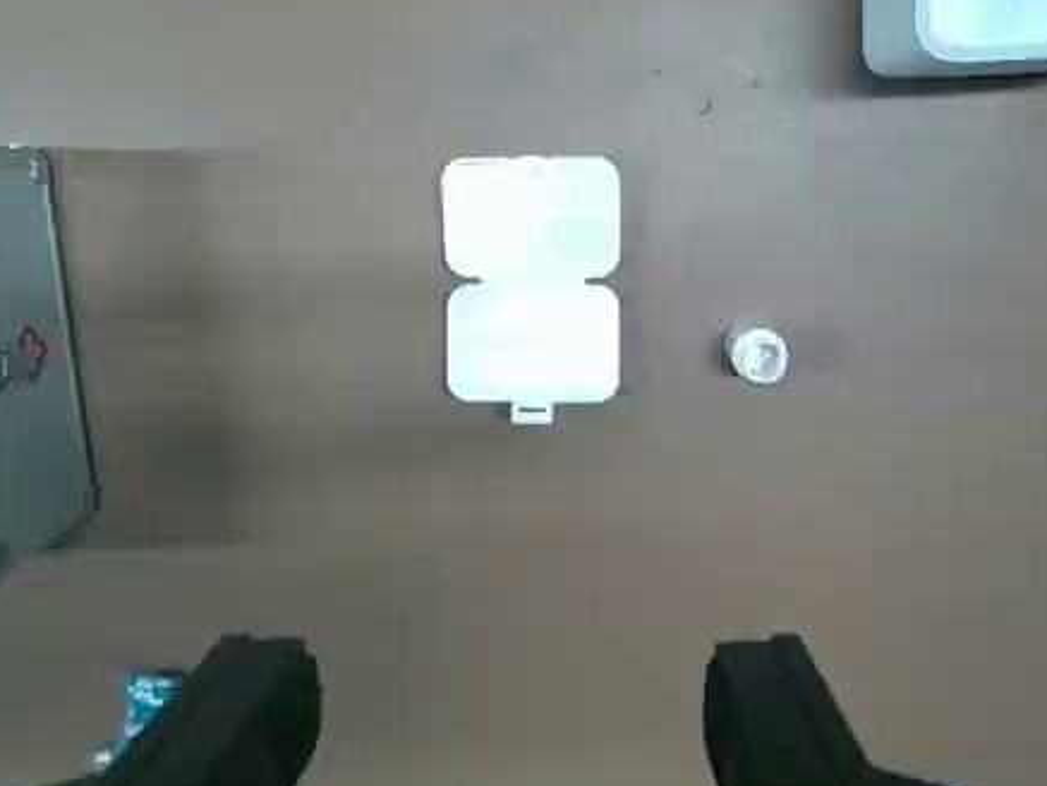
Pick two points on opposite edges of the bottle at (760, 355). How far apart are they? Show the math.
True size: about 3.9 cm
Endpoints: (724, 355), (789, 355)
Apparent size = 789 - 724 = 65 px
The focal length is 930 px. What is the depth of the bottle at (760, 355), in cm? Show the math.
Distance = focal length * true size / apparent size = 930 * 3.9 / 65 = 55.8 cm
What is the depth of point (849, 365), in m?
0.61
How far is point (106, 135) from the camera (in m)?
0.59
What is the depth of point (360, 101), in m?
0.58
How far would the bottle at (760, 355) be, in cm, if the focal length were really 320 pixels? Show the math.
Distance = focal length * true size / apparent size = 320 * 3.9 / 65 = 19.2 cm
